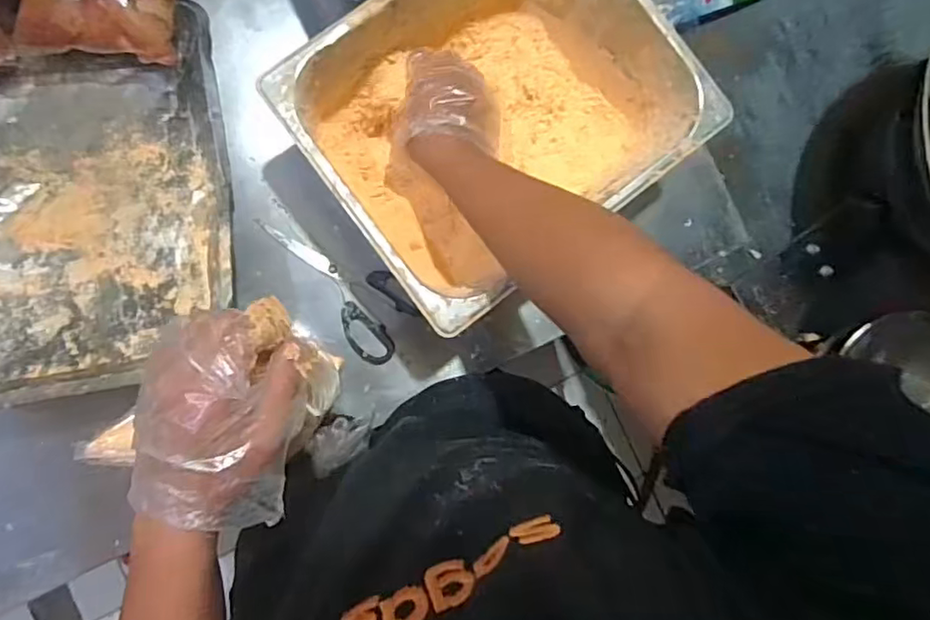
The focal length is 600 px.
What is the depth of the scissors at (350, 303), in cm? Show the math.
Edge pixels: (270, 225), (375, 366)
Physical size across the line of sight ≈ 18.2 cm
Size in pixels = √((375 - 270)² + (366 - 225)²) = 176 px
Distance from the camera = focal length × physical size / size in pixels = 600 × 18.2 / 176 = 62.0 cm
